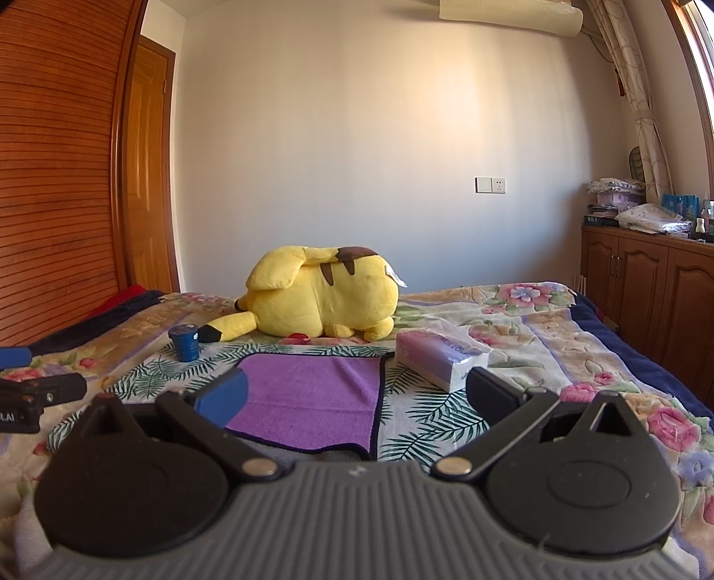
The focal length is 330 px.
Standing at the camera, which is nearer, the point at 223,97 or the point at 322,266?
the point at 322,266

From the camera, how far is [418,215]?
1695 millimetres

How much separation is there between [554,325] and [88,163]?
56.42 inches

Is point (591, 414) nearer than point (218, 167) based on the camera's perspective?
Yes

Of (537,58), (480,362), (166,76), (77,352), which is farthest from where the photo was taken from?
(166,76)

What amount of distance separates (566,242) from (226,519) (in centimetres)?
198.6

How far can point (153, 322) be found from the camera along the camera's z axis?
2.629ft

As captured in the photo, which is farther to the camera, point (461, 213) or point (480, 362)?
point (461, 213)

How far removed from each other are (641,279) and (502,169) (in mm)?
922

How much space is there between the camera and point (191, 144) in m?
1.745

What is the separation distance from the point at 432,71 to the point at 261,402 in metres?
1.805

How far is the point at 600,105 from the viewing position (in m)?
1.345

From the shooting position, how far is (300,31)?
1.499 meters

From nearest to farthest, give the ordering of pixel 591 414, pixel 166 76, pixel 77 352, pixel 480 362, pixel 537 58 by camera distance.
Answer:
pixel 591 414 → pixel 480 362 → pixel 77 352 → pixel 537 58 → pixel 166 76

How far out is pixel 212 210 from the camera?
1.831 meters

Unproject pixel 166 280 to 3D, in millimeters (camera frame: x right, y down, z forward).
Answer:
(-1187, -75, 1797)

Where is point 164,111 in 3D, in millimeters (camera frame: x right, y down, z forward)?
(-1242, -1157, 1613)

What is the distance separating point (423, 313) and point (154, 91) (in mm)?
2029

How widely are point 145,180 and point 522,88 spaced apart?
2227 millimetres

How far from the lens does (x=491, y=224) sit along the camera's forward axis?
164.8cm

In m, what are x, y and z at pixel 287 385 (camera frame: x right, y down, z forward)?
(-0.116, 0.152, 0.519)

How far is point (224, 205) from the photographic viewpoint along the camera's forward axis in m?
1.814

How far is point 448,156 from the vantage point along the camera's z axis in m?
1.599
